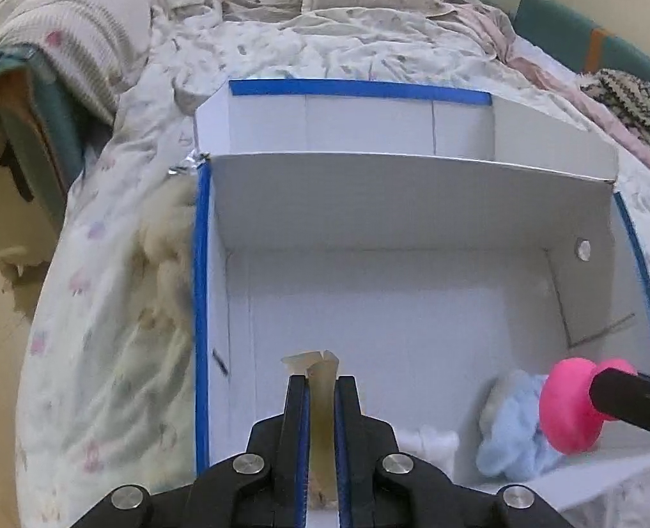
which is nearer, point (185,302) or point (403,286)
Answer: point (185,302)
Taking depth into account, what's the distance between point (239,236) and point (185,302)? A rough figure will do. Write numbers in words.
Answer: sixty-nine millimetres
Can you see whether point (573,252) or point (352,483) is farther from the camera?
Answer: point (573,252)
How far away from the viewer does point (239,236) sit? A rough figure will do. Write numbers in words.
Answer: three hundred sixteen millimetres
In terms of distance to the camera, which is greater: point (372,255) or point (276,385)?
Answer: point (372,255)
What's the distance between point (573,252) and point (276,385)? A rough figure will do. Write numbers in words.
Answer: three hundred nine millimetres
